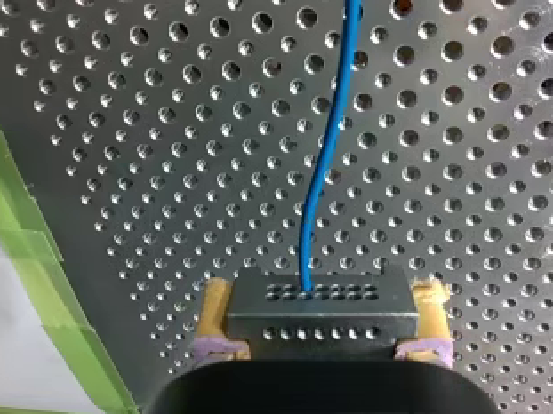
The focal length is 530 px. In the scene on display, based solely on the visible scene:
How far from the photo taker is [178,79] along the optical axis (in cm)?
26.4

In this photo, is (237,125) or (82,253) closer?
(237,125)

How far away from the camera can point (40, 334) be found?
42.6cm

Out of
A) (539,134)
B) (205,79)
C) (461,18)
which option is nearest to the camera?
(461,18)

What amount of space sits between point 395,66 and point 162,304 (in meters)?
0.227

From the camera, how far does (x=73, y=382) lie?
459 millimetres

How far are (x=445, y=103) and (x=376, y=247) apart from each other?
0.305 ft

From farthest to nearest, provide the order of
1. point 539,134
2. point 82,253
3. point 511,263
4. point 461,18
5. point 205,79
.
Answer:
point 82,253 → point 511,263 → point 205,79 → point 539,134 → point 461,18

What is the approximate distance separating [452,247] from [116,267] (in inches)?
8.39

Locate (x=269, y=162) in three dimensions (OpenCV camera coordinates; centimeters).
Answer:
(-0.4, -2.3, 28.1)

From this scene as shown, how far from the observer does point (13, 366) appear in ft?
1.530

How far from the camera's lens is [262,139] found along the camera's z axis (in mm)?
273

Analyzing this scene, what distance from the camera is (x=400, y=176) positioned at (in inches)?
10.50

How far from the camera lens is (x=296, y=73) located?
248mm

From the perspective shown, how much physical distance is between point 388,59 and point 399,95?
17 millimetres

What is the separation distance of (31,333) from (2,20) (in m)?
0.252

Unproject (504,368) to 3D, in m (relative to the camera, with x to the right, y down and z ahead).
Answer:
(0.147, 0.104, 0.335)

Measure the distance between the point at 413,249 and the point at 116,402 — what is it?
30.5 centimetres

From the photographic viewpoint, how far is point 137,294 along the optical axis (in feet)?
1.209

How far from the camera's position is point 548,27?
21.0 centimetres

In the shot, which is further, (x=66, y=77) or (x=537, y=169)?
(x=66, y=77)

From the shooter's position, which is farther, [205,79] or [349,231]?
[349,231]

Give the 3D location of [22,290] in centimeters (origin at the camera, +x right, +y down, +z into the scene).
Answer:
(-18.0, 6.0, 39.7)
